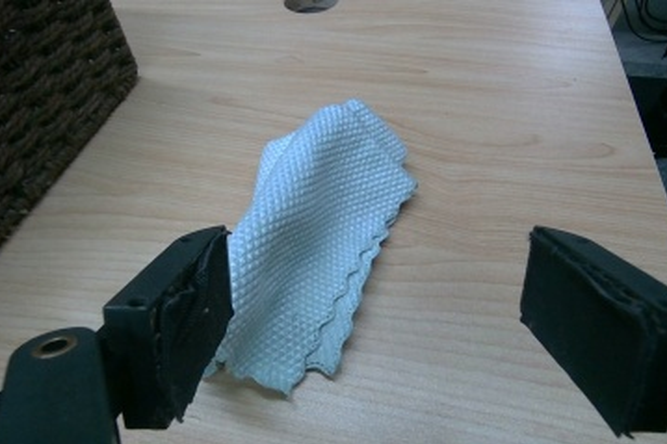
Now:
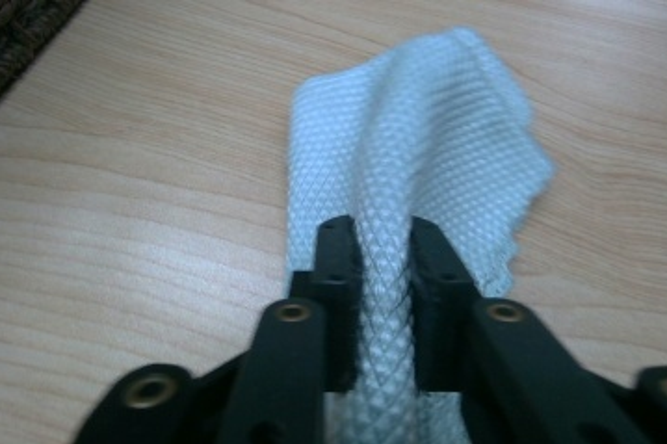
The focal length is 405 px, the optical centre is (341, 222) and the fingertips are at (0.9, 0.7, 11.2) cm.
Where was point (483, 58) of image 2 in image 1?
[365, 117]
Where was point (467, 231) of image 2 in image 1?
[355, 224]
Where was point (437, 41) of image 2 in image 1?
[332, 110]
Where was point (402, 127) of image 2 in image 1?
[288, 167]
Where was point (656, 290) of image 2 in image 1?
[490, 247]
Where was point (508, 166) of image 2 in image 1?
[384, 182]
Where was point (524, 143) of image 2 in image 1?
[397, 167]
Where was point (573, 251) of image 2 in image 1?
[433, 230]
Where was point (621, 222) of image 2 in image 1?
[468, 209]
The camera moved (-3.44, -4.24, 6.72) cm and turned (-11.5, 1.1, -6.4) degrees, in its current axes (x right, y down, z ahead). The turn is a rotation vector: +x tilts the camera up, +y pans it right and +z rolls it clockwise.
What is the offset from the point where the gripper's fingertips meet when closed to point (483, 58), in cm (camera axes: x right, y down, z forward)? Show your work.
In image 1: (365, 117)
Lens distortion: small
Corrected for the turn = (365, 117) rotated by (11.5, -1.1, 6.4) degrees = (376, 28)
Shift in x = 376 − 483 = -107 px
Pixels from centre = 376 − 341 = 35 px
Depth = (focal length × move right − pixels from centre × move ahead) ÷ shift = (405 × (-3.44) − 35 × 6.72) ÷ (-107) = (-1393.2 − 235.2) ÷ (-107) = -1628.4 ÷ (-107) = 15.2 cm
Right of the camera = (x − centre x) × depth ÷ focal length = (483 − 341) × 15.2 ÷ 405 = 5.3 cm
Down from the camera = (y − centre y) × depth ÷ focal length = (58 − 222) × 15.2 ÷ 405 = -6.2 cm
Offset = (right, down, depth) − fingertips = (5.3, -6.2, 15.2) − (0.9, 0.7, 11.2) = (4.4, -6.9, 4.0) cm
Between the fingers? no
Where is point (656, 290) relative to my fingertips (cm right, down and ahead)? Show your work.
In image 1: (490, 247)
Lens distortion: small
Corrected for the turn = (490, 247) rotated by (11.5, -1.1, 6.4) degrees = (483, 182)
Shift in x = 483 − 656 = -173 px
Pixels from centre = 483 − 341 = 142 px
Depth = (focal length × move right − pixels from centre × move ahead) ÷ shift = (405 × (-3.44) − 142 × 6.72) ÷ (-173) = (-1393.2 − 954.24) ÷ (-173) = -2347.44 ÷ (-173) = 13.6 cm
Right of the camera = (x − centre x) × depth ÷ focal length = (656 − 341) × 13.6 ÷ 405 = 10.6 cm
Down from the camera = (y − centre y) × depth ÷ focal length = (290 − 222) × 13.6 ÷ 405 = 2.3 cm
Offset = (right, down, depth) − fingertips = (10.6, 2.3, 13.6) − (0.9, 0.7, 11.2) = (9.7, 1.6, 2.4) cm
Between the fingers? no
